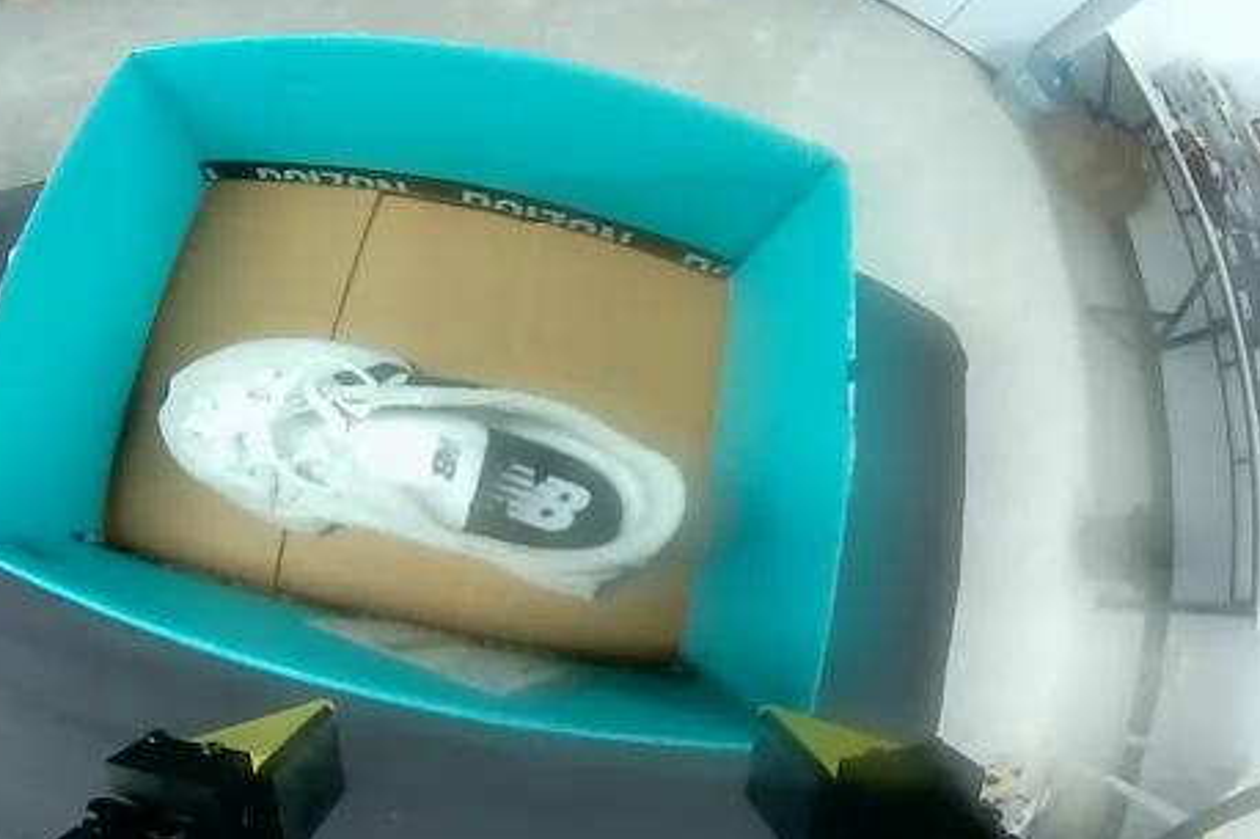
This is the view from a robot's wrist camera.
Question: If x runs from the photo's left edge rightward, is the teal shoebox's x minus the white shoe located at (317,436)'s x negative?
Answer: No

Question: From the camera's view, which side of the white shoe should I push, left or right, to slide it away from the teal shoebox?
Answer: Right

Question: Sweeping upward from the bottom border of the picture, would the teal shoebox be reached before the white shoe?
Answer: No

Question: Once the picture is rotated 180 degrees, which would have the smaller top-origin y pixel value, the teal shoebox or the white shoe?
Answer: The white shoe

